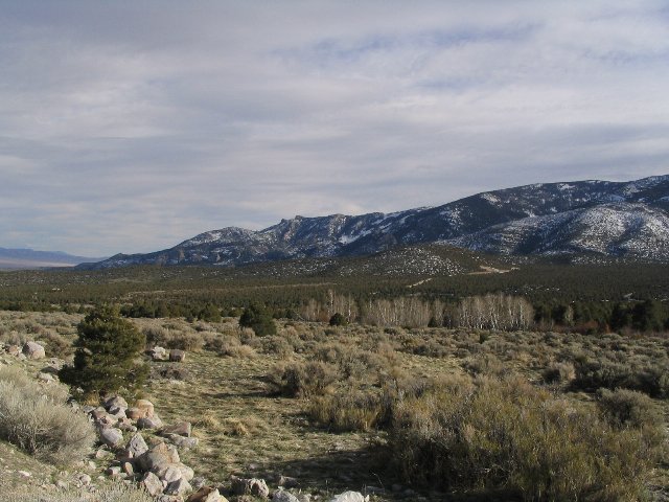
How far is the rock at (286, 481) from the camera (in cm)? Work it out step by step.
Edge pixels: (276, 480), (299, 485)
True size ~ 30.3 cm
Size in pixels = sqrt((299 - 276)**2 + (485 - 480)**2) = 24 px
Focal length ~ 500 px
Distance from the camera = focal length * true size / size in pixels = 500 * 30.3 / 24 = 631.2 cm
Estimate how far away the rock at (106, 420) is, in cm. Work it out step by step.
Edge pixels: (94, 422), (117, 420)
True size ~ 37.3 cm
Size in pixels = sqrt((117 - 94)**2 + (422 - 420)**2) = 23 px
Distance from the camera = focal length * true size / size in pixels = 500 * 37.3 / 23 = 810.9 cm
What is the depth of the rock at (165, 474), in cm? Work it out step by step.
Edge pixels: (153, 473), (180, 463)
True size ~ 34.9 cm
Size in pixels = sqrt((180 - 153)**2 + (473 - 463)**2) = 29 px
Distance from the camera = focal length * true size / size in pixels = 500 * 34.9 / 29 = 601.7 cm
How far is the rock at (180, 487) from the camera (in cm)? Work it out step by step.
Edge pixels: (167, 493), (190, 483)
True size ~ 28.9 cm
Size in pixels = sqrt((190 - 167)**2 + (493 - 483)**2) = 25 px
Distance from the camera = focal length * true size / size in pixels = 500 * 28.9 / 25 = 578.0 cm
